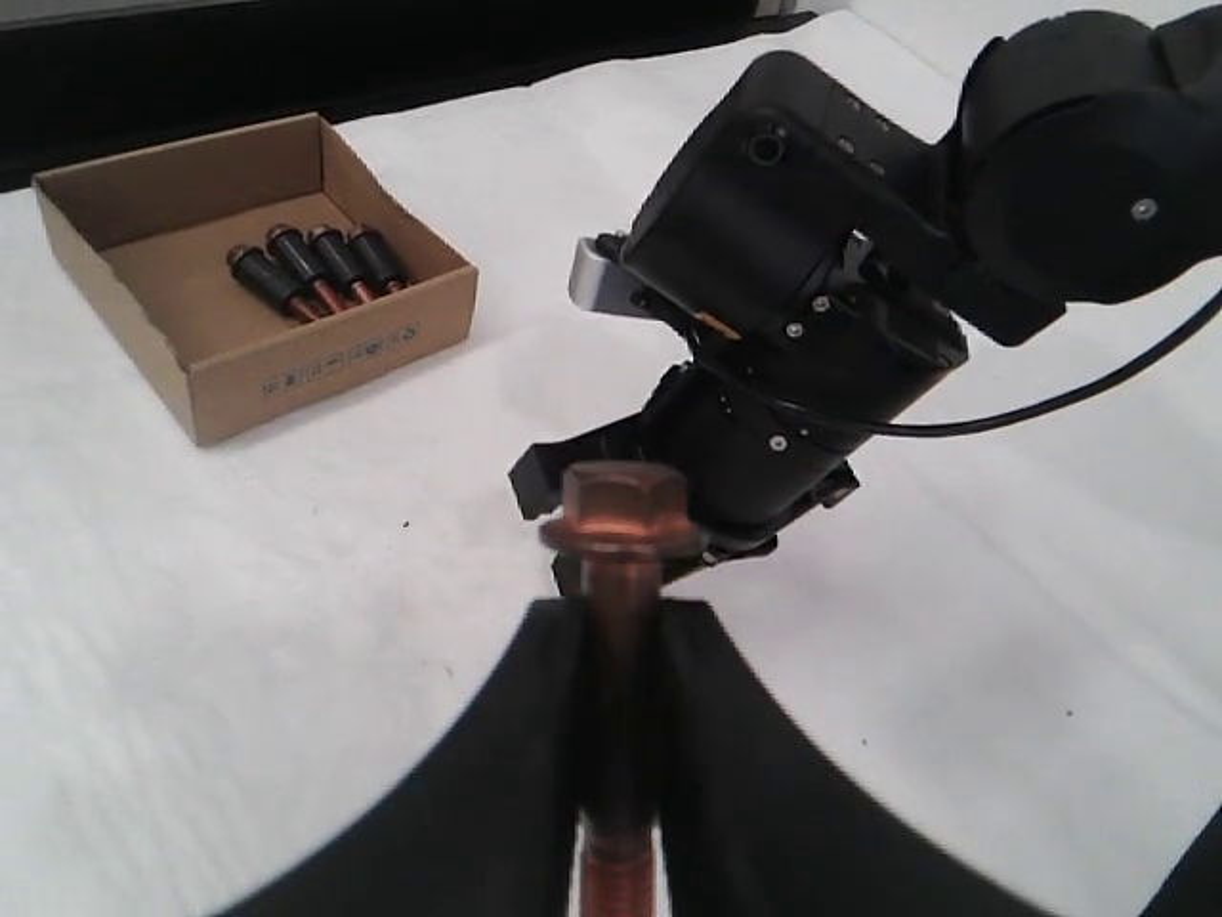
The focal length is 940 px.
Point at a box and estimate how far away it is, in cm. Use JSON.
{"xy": [146, 220], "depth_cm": 50.0}
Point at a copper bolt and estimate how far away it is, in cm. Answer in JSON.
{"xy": [625, 520], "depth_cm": 10.6}
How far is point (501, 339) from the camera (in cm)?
54.3
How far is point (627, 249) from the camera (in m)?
0.270
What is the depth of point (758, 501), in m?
0.296
